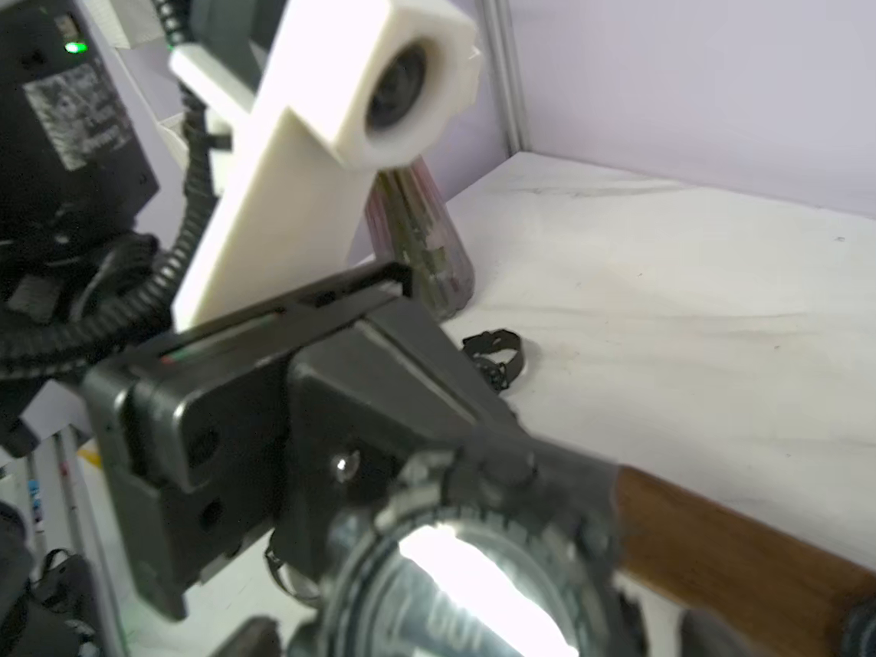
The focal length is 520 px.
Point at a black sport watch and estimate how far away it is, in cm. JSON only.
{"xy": [470, 653], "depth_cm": 6.4}
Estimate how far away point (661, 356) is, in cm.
45.2
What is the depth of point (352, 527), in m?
0.07
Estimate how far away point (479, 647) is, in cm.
6.4
